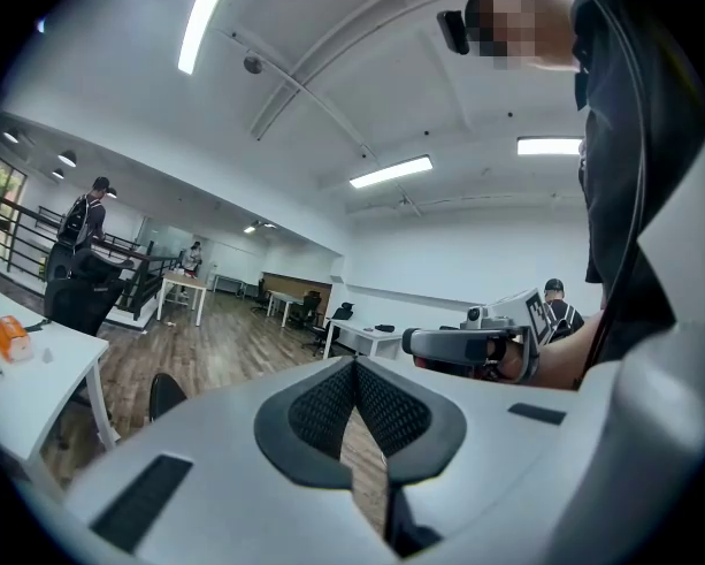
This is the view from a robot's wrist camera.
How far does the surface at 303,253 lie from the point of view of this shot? about 557.3cm
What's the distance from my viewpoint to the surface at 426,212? about 319.9cm
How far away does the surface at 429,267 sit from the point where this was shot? about 301.2cm
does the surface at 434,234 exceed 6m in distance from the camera no
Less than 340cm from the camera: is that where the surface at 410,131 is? yes
